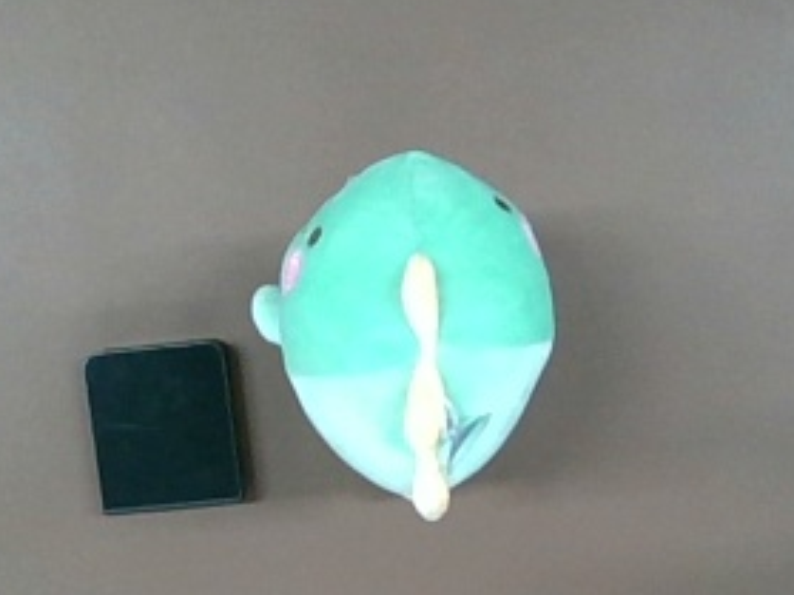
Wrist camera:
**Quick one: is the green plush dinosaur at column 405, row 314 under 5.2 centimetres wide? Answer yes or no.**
no

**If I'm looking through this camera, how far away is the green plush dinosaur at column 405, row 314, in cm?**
Its depth is about 37.6 centimetres.

